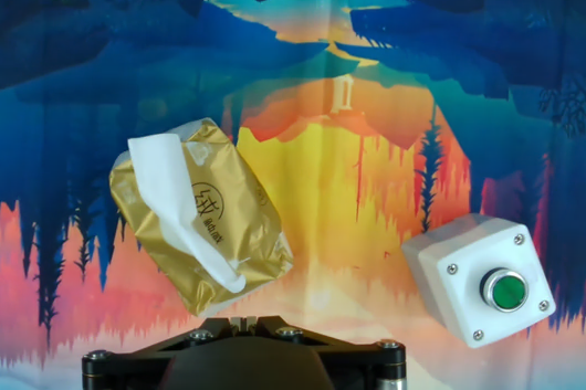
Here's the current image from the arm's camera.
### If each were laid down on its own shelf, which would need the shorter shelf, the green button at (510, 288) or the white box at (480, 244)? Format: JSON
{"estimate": "the green button"}

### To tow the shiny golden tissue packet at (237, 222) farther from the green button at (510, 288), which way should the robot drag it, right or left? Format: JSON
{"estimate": "left"}

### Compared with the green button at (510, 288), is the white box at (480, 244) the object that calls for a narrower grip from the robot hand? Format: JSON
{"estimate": "no"}

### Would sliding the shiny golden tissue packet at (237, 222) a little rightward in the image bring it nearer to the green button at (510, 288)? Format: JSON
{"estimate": "yes"}

